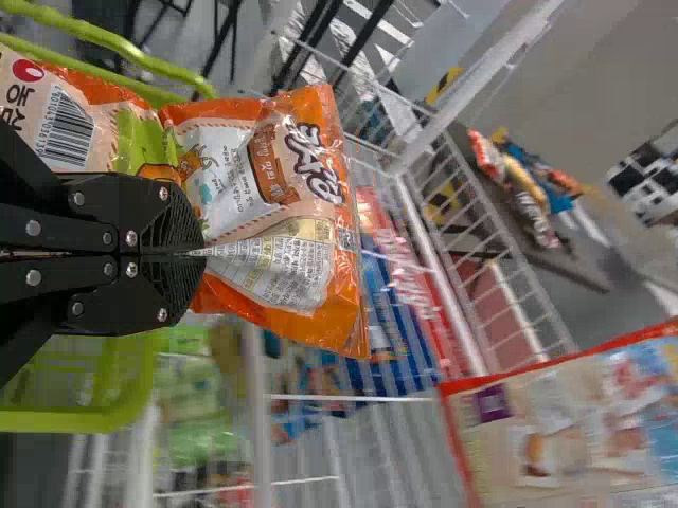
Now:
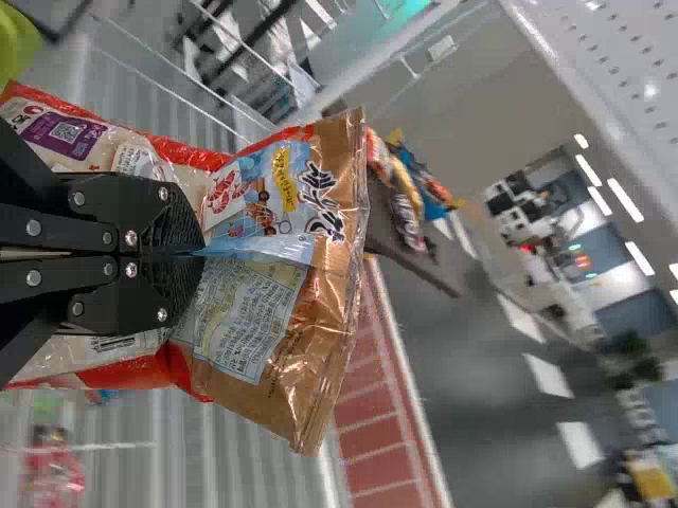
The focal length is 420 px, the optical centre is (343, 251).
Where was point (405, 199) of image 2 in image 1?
[527, 196]
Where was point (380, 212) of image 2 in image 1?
[500, 212]
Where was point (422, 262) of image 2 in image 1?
[558, 260]
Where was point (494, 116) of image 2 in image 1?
[609, 87]
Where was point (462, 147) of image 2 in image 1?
[576, 128]
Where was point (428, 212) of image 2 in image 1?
[553, 204]
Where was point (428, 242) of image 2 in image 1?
[560, 237]
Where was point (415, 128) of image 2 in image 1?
[519, 120]
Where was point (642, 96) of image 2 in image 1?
out of view
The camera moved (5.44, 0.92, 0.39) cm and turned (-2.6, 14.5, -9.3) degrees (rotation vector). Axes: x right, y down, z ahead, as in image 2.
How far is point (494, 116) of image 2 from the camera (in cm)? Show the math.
Same point in image 1: (609, 87)
Lens distortion: small
With the camera's turn undone = (609, 87) rotated by (2.6, -14.5, 9.3) degrees = (502, 119)
Shift in x = 502 - 494 = 8 px, too small to triangulate
Estimated depth ≈ 208.2 cm
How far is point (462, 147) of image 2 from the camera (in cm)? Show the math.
Same point in image 1: (576, 128)
Lens distortion: small
With the camera's turn undone = (576, 128) rotated by (2.6, -14.5, 9.3) degrees = (470, 149)
Shift in x = 470 - 462 = 8 px, too small to triangulate
Estimated depth ≈ 221.8 cm
